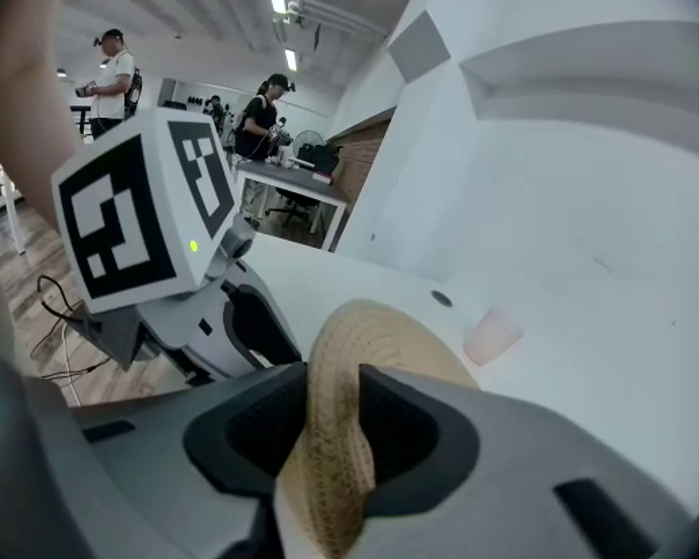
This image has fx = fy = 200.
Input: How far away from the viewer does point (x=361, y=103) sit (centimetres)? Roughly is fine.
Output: 186 cm.
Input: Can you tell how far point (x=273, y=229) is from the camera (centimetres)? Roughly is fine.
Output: 224 cm.
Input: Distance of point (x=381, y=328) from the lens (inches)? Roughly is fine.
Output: 6 in.
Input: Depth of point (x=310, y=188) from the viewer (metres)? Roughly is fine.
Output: 1.29 m.
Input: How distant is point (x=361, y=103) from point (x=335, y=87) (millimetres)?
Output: 3131 mm.
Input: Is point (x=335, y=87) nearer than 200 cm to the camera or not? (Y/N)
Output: N.
